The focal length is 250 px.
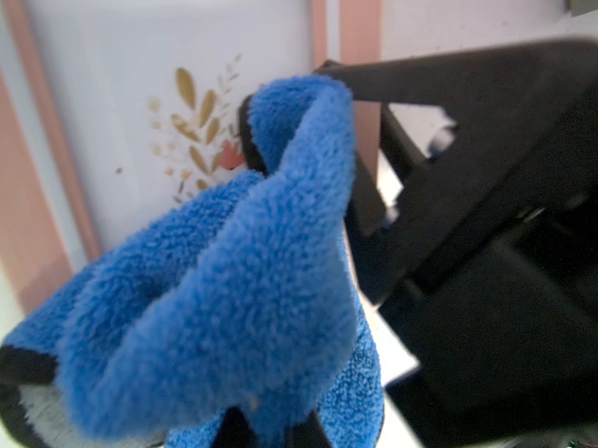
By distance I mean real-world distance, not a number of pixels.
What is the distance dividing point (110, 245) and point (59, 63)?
59mm

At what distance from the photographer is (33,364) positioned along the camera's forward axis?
6.9cm

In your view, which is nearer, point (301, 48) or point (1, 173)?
point (1, 173)

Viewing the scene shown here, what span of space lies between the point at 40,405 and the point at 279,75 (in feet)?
0.45

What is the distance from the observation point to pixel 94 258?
8.9 cm

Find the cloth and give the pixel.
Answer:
[223,290]

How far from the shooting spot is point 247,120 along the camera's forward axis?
97 millimetres

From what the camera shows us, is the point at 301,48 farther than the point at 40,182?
Yes

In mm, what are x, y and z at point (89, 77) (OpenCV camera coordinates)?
(-70, -46, 77)

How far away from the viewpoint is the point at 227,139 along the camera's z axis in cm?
10.4

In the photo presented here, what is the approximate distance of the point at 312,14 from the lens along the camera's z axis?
0.340 feet

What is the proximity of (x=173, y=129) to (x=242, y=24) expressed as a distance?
0.05 meters

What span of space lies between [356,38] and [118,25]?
92mm

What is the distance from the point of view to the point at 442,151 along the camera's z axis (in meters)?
0.07

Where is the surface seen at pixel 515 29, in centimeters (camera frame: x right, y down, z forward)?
(11.7, -10.0, 14.7)

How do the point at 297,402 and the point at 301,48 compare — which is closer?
the point at 297,402

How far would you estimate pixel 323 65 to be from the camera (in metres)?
0.11

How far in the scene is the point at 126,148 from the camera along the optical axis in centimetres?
8.8
